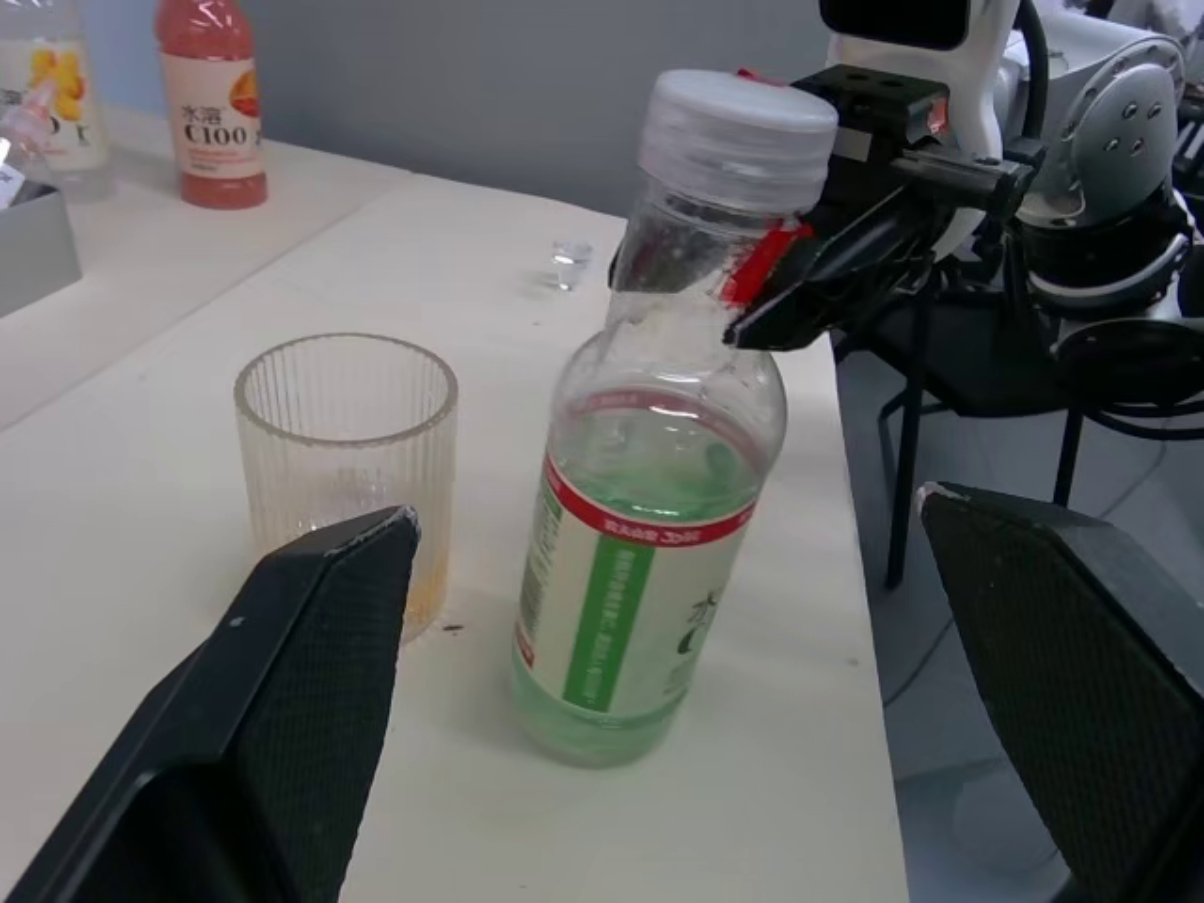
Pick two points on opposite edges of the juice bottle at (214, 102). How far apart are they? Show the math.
True size ≈ 6.0 cm
Edges: (170, 108), (258, 98)
Size in pixels = √((258 - 170)² + (108 - 98)²) = 89 px
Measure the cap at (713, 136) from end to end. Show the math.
True size ≈ 3.8 cm
Edges: (645, 121), (827, 162)
Size in pixels = √((827 - 645)² + (162 - 121)²) = 187 px
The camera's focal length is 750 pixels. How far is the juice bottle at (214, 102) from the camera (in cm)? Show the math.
Depth = focal length · true size / size in pixels = 750 · 6.0 / 89 = 50.6 cm
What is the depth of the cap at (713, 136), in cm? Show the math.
Depth = focal length · true size / size in pixels = 750 · 3.8 / 187 = 15.2 cm
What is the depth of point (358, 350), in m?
0.262
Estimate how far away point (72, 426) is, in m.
0.340
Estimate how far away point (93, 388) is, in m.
0.366
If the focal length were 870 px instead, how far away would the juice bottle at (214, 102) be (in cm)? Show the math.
Depth = focal length · true size / size in pixels = 870 · 6.0 / 89 = 58.7 cm
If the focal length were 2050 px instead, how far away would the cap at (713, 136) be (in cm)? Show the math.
Depth = focal length · true size / size in pixels = 2050 · 3.8 / 187 = 41.7 cm
